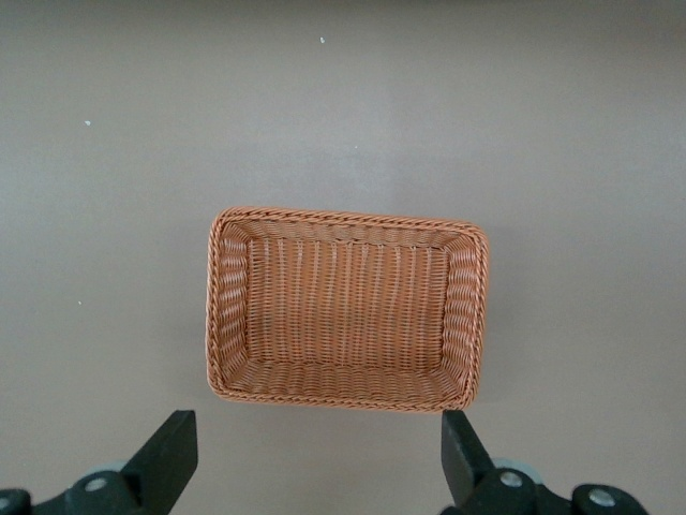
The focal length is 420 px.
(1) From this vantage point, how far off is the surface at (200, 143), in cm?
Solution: I'd estimate 55.5 centimetres.
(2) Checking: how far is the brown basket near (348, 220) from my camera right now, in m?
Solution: 0.499 metres, roughly.
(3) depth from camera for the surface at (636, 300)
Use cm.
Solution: Depth: 57.6 centimetres.
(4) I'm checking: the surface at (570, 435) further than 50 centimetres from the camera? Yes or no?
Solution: yes
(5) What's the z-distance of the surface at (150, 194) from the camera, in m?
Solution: Its depth is about 0.559 metres.
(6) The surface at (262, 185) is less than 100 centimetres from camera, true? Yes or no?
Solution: yes
